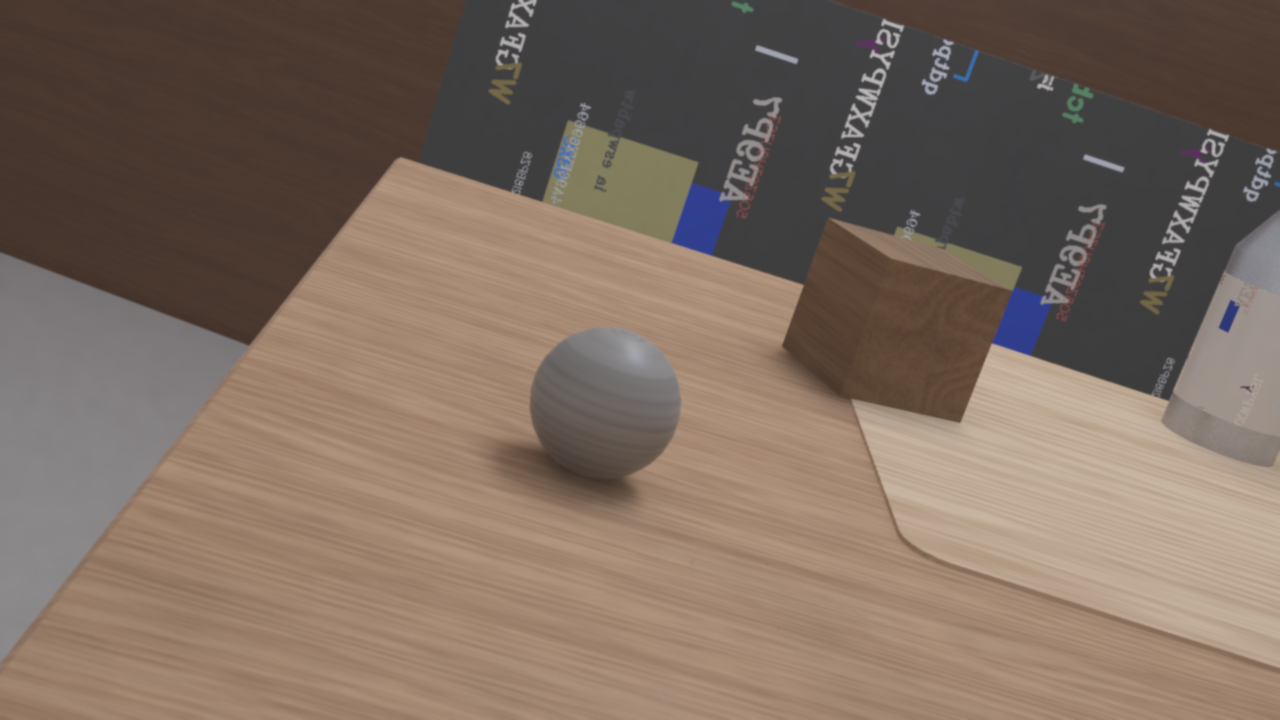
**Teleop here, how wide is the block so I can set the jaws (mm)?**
75

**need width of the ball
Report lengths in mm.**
38

